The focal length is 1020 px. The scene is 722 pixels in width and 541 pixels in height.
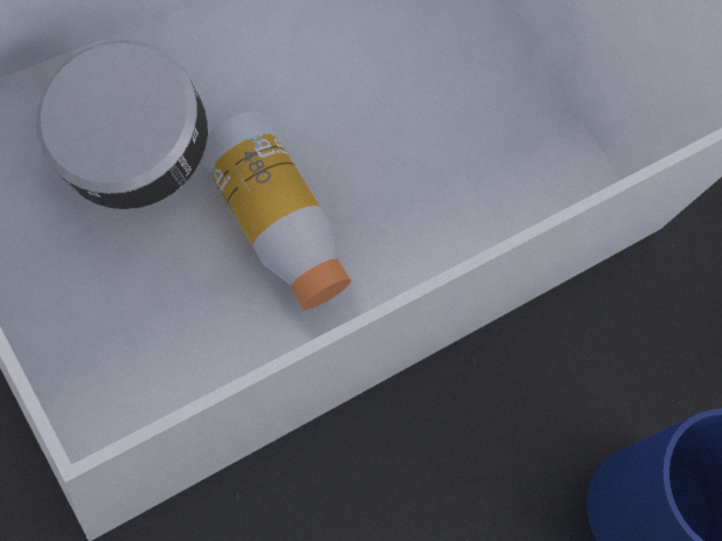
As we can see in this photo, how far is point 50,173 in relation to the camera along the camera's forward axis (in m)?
0.564

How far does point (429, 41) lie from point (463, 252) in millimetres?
143

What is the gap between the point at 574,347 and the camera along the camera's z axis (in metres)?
0.592

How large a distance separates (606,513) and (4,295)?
336 mm

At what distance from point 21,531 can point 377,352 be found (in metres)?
0.199

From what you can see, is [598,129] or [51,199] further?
[598,129]

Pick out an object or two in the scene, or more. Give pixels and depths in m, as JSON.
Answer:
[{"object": "mug", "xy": [712, 492], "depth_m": 0.562}, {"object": "can", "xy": [122, 124], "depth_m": 0.523}, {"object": "bottle", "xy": [275, 207], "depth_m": 0.537}]

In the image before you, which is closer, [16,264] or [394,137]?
[16,264]

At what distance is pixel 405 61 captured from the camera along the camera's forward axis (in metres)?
0.638

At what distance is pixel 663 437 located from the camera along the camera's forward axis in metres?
0.499

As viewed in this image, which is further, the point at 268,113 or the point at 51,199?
the point at 268,113

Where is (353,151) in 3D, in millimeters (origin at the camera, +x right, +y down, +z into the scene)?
(-5, -70, 607)

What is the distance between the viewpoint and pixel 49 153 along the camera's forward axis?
0.522 m

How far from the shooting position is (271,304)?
56.2 centimetres

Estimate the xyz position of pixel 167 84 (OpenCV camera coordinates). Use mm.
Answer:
(-99, -95, 527)

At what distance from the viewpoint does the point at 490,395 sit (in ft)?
1.873

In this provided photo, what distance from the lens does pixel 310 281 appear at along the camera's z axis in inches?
21.05

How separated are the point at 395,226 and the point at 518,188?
8.2 centimetres
